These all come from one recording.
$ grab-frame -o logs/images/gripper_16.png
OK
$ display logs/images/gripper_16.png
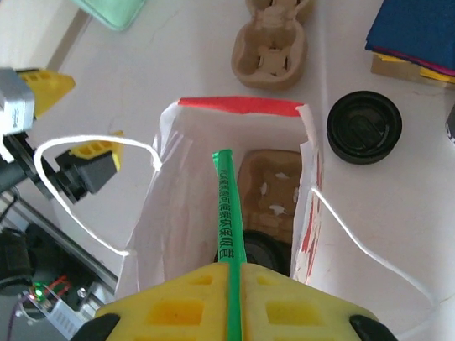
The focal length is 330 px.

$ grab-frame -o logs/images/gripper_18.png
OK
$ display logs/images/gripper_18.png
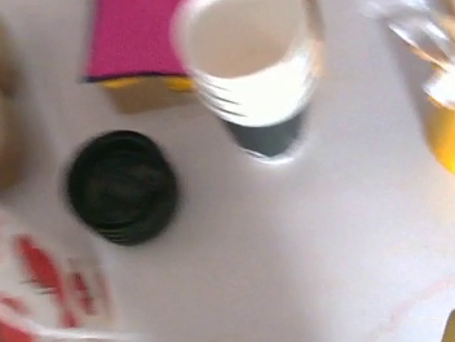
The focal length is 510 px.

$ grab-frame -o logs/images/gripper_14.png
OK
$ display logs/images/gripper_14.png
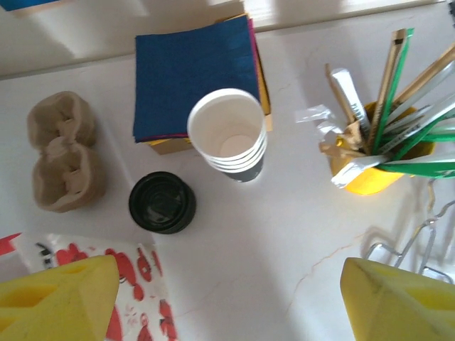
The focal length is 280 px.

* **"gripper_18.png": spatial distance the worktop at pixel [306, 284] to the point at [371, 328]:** 57mm
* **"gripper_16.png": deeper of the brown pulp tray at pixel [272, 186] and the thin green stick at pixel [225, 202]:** the brown pulp tray
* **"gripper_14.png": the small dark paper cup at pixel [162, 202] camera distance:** 422mm
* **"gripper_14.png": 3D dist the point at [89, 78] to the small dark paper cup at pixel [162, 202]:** 355mm
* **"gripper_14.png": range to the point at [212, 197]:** 458mm
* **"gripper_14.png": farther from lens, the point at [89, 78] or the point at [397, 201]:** the point at [89, 78]
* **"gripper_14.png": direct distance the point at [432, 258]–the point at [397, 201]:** 85mm
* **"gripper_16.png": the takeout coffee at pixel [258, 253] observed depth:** 368mm
